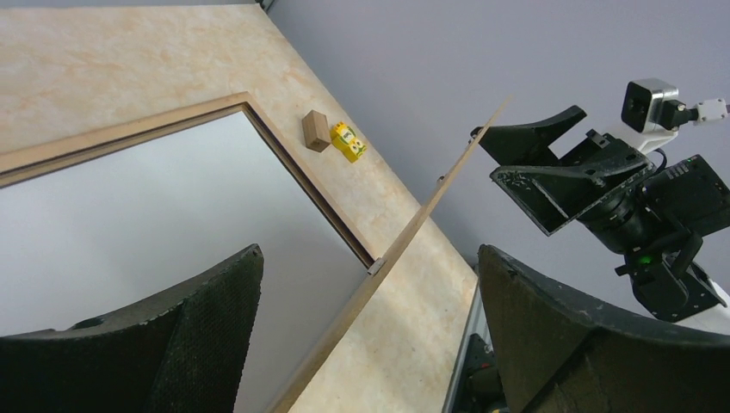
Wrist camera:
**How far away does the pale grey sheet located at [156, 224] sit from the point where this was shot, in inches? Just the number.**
15.0

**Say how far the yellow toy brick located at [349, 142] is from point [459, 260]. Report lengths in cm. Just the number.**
33.3

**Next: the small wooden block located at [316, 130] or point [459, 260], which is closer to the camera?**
small wooden block located at [316, 130]

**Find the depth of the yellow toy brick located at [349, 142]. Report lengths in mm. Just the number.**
659

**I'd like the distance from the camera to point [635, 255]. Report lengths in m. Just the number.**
0.396

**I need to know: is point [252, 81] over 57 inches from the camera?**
Nope

